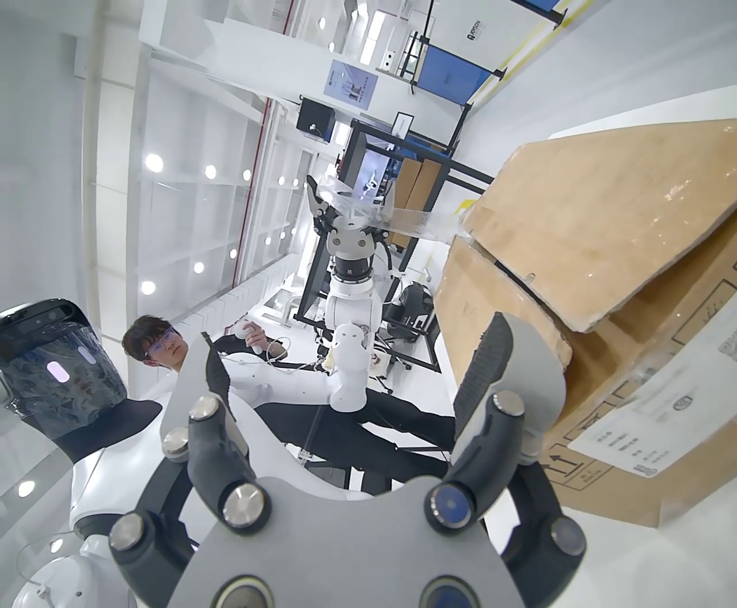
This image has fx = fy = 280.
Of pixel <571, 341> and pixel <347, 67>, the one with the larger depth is pixel <347, 67>.
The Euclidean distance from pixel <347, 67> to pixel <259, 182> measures 2.31 m.
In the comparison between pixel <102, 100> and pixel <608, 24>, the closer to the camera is pixel <608, 24>.
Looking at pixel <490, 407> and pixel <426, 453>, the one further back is pixel <426, 453>.
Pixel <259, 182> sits 4.76 m from the camera.
